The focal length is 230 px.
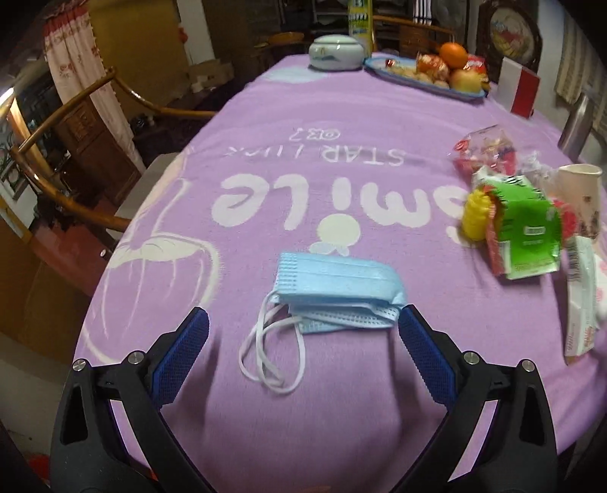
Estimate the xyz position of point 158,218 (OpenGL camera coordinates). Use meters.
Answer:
(-0.137, 0.023, -0.187)

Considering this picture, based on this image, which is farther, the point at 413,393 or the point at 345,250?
the point at 345,250

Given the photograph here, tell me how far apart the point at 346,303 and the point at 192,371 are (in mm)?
100

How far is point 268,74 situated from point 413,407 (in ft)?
2.030

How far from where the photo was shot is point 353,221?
17.5 centimetres

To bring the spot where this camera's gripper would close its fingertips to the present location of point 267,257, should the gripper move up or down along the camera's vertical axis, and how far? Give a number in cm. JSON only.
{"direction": "up", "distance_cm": 2.5}

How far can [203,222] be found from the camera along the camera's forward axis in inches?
7.24

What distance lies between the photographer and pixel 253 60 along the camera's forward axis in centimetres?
149.9

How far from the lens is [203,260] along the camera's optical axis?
163 millimetres

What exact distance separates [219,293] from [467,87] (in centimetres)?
58.7

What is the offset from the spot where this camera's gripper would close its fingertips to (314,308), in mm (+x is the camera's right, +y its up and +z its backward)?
(6, -1, 6)

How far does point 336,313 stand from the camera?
0.406ft

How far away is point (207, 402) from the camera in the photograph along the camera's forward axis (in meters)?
0.102

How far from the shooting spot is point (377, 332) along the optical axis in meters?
0.125

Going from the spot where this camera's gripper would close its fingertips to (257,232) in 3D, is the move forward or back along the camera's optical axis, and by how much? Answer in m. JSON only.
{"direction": "forward", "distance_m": 0.045}

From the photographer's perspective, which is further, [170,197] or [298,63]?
[298,63]

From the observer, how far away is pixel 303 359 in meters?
0.120

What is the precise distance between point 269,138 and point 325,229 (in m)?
0.151

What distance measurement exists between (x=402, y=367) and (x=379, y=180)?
0.508ft

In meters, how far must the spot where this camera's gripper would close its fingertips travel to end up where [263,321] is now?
0.028

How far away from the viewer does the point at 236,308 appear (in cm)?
14.1

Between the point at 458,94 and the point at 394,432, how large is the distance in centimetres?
53.3

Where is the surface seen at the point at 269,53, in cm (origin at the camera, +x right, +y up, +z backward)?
(-30.0, 163.1, -150.3)

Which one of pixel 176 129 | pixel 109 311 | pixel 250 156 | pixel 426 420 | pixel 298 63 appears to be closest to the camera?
pixel 426 420

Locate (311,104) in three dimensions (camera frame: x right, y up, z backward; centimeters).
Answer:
(1.0, 21.0, -30.9)

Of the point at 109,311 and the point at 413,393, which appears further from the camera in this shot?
the point at 109,311

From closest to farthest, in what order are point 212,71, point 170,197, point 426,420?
1. point 426,420
2. point 170,197
3. point 212,71
